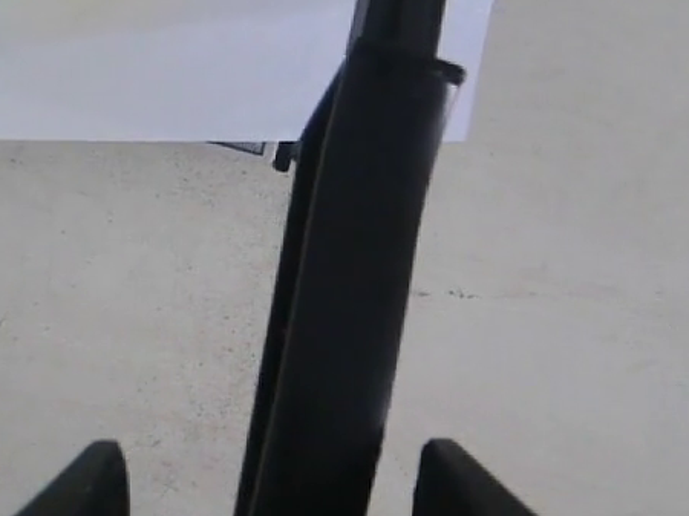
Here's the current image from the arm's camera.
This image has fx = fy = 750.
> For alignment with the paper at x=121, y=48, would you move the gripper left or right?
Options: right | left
left
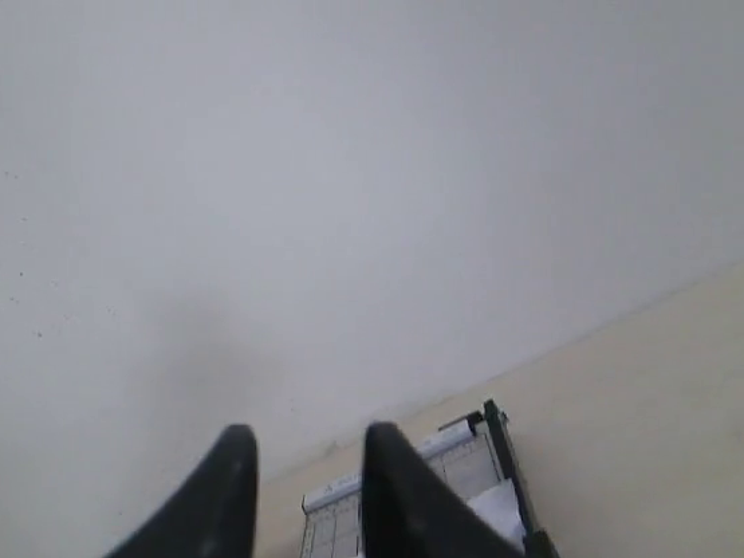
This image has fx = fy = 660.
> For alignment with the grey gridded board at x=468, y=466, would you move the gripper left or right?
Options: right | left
right
